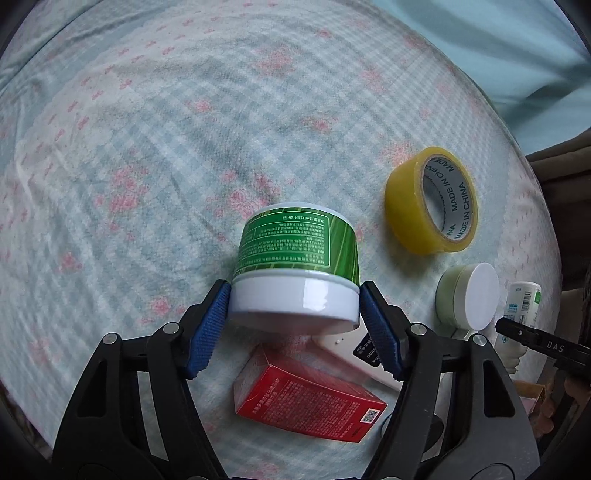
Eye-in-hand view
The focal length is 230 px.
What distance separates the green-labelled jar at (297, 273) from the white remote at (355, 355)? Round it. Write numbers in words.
Ten centimetres
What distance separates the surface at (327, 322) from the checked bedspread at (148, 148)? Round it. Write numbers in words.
Eighteen centimetres
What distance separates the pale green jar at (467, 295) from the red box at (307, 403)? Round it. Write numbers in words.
Seventeen centimetres
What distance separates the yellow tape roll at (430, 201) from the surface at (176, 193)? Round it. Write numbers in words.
Twenty-three centimetres
